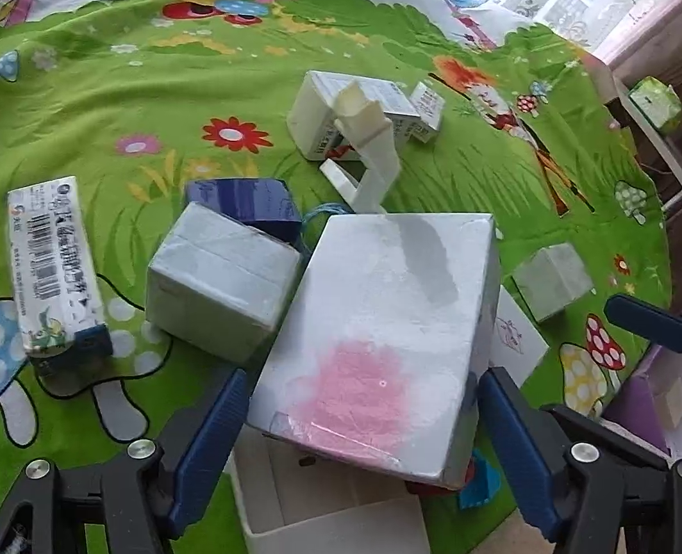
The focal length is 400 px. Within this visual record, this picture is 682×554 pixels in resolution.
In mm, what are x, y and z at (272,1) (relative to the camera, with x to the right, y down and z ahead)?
(-75, -284, 334)

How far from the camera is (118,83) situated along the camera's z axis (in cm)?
19.6

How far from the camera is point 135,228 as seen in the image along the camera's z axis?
0.160 metres

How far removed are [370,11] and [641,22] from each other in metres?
0.833

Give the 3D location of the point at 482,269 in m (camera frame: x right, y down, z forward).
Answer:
(0.043, -0.002, 0.116)

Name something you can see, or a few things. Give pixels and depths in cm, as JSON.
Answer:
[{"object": "white tub", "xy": [331, 540], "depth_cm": 10.7}, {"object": "purple bin", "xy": [664, 399], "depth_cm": 37.6}, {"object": "large white box", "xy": [388, 323], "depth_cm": 11.7}, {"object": "barcode carton", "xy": [49, 265], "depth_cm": 11.1}, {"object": "dark blue box", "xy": [244, 204], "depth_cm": 16.1}, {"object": "plain white box", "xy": [222, 291], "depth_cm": 12.0}]

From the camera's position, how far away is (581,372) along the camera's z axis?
0.233 metres

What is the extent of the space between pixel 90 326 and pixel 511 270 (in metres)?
0.246

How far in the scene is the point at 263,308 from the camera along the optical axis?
0.123 m

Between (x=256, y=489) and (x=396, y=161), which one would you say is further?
(x=396, y=161)

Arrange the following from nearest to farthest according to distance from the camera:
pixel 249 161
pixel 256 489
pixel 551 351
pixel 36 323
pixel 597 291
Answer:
pixel 36 323 → pixel 256 489 → pixel 249 161 → pixel 551 351 → pixel 597 291

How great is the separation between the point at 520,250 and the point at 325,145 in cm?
16.2

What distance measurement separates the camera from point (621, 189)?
0.430m

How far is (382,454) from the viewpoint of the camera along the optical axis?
0.097 metres

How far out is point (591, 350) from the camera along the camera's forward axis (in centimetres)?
25.3

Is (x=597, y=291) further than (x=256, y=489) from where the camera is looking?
Yes

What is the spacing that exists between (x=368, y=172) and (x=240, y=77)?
152 mm

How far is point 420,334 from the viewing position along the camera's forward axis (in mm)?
112
